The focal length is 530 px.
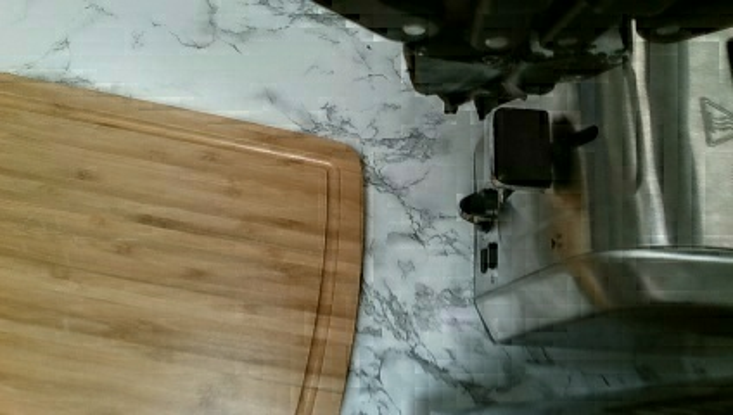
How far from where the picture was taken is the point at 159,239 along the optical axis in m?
0.350

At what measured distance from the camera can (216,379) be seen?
32.8cm

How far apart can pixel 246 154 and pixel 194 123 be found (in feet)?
0.142

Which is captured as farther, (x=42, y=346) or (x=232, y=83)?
(x=232, y=83)

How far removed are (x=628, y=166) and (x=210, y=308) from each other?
25.5 centimetres

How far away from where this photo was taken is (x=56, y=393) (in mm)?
315

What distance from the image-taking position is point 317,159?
0.380m

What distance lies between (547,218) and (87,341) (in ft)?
0.911

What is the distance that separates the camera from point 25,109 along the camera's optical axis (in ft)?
1.208

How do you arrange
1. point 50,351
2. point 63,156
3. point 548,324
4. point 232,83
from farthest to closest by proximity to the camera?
1. point 232,83
2. point 63,156
3. point 50,351
4. point 548,324

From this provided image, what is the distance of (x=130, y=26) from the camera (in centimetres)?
41.7

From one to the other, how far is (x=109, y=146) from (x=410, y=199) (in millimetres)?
214

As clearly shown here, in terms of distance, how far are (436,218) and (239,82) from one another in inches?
7.26

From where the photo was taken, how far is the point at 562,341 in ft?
1.104

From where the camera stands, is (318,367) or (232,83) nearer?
(318,367)

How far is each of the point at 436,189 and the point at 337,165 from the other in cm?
7.9

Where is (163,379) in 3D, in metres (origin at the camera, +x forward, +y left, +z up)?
(0.324, 0.128, -0.107)

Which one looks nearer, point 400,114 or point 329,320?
point 329,320

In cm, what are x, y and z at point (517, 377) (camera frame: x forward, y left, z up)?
(36.7, -9.8, -12.1)

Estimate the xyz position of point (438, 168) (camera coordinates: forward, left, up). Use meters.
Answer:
(0.409, -0.049, 0.026)

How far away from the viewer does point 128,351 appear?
12.86 inches

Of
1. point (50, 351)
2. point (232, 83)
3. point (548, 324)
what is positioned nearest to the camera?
point (548, 324)

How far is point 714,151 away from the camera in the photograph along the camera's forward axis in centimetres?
21.6
